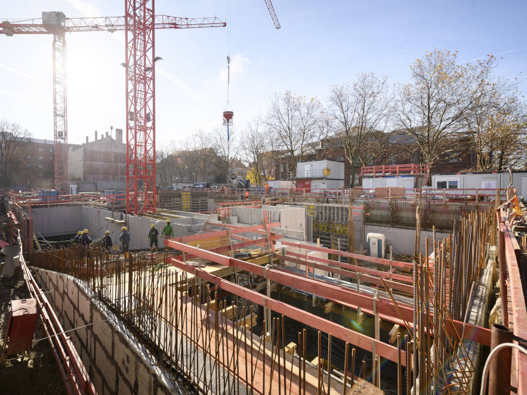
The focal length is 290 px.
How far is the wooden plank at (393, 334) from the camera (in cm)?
537.9
